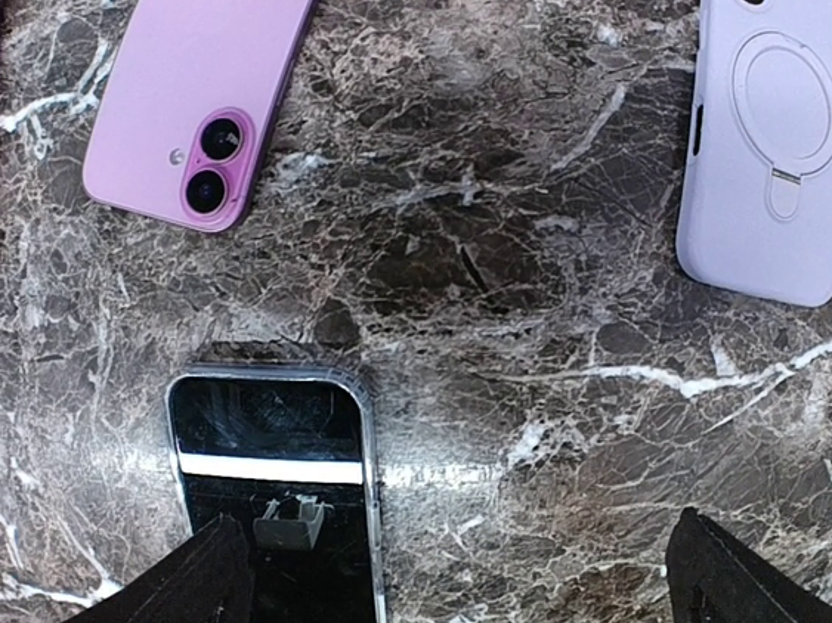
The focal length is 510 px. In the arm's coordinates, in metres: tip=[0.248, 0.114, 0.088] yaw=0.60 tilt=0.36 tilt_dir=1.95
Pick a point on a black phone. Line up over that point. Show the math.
Black phone: at (274, 442)
Where the gripper would land: (443, 425)
Error right in the image ≈ -0.058 m
Error up in the image ≈ -0.003 m
Image right, in the arm's axes = (cos(yaw), sin(yaw)) = (cos(0.60), sin(0.60)) = (0.825, 0.565)
Image up, in the arm's axes = (-sin(yaw), cos(yaw)) = (-0.565, 0.825)
Move = error right × image right + error up × image up = -0.058 × (0.825, 0.565) + (-0.003) × (-0.565, 0.825) = (-0.046, -0.035) m
Target = tip + move = (0.248, 0.114) + (-0.046, -0.035) = (0.202, 0.079) m
Length of the move = √((-0.046)² + (-0.035)²) = 0.058 m
Lined up before the move (within 0.02 m)? 0.058 ≥ 0.02, so no
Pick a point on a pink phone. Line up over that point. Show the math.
Pink phone: at (198, 80)
Where the gripper would land: (443, 425)
Error right in the image ≈ -0.084 m
Error up in the image ≈ 0.120 m
Image right, in the arm's axes = (cos(yaw), sin(yaw)) = (cos(0.60), sin(0.60)) = (0.825, 0.565)
Image up, in the arm's axes = (-sin(yaw), cos(yaw)) = (-0.565, 0.825)
Move = error right × image right + error up × image up = -0.084 × (0.825, 0.565) + 0.120 × (-0.565, 0.825) = (-0.137, 0.052) m
Target = tip + move = (0.248, 0.114) + (-0.137, 0.052) = (0.111, 0.166) m
Length of the move = √((-0.137)² + 0.052²) = 0.147 m
Lined up before the move (within 0.02 m)? 0.147 ≥ 0.02, so no
